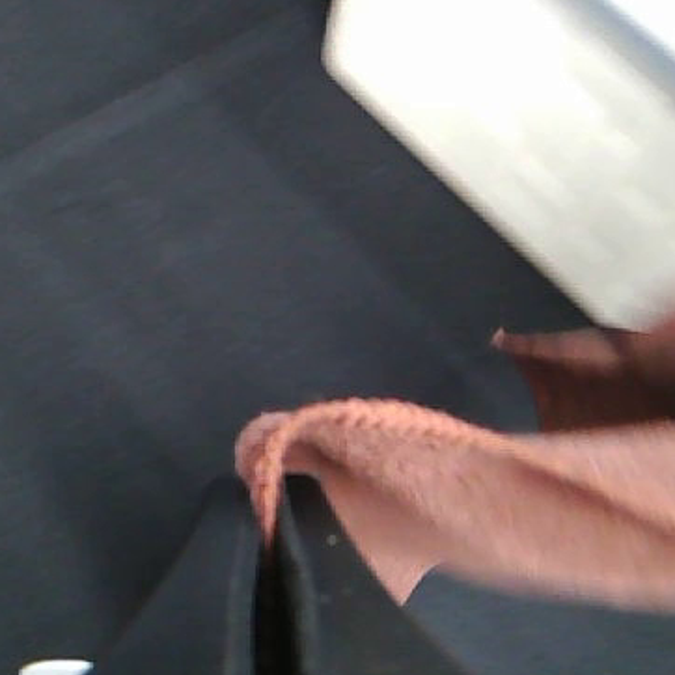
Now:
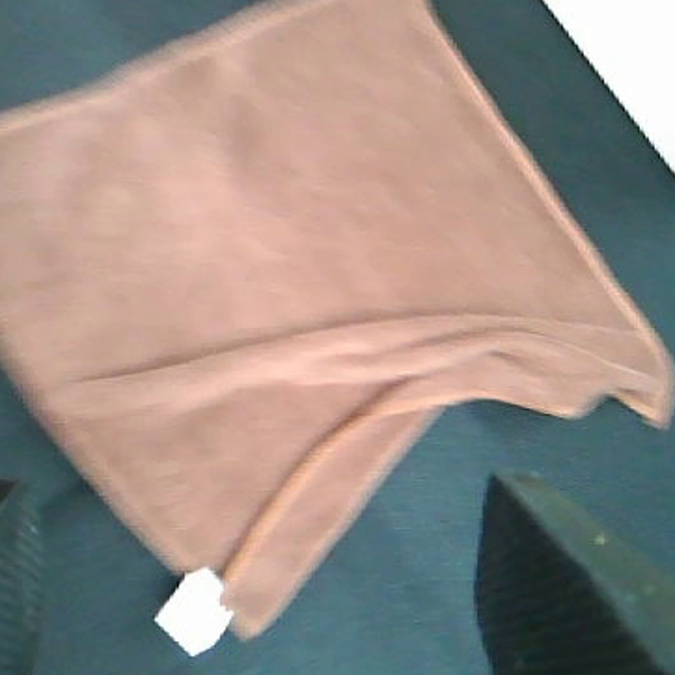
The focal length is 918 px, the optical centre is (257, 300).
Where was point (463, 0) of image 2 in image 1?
[369, 186]
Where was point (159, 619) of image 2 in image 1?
out of view
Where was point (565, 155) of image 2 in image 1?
[490, 317]
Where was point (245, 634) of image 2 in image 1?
out of view
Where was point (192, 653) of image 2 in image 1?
out of view
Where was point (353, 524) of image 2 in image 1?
out of view
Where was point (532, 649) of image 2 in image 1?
on the gripper
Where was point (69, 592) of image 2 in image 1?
out of view
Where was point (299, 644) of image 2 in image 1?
out of view
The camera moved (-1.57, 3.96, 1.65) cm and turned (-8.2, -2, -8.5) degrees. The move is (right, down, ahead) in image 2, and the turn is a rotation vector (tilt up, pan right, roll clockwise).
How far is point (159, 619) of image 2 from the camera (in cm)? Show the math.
Same point in image 1: out of view, so can't triangulate
Depth ≈ 45.3 cm
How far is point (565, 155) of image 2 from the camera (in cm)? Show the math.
Same point in image 1: (490, 317)
Lens distortion: small
Corrected for the turn = (490, 317) rotated by (8.2, 2, 8.5) degrees = (530, 222)
Parallax in y = 222 - 155 = 67 px
Pixels from centre = 222 - 300 = -78 px
Depth = (focal length × move down - pixels from centre × move ahead) / parallax = (918 × 3.96 - (-78) × 1.65) / 67 = (3635.28 - (-128.7)) / 67 = 3763.98 / 67 = 56.2 cm
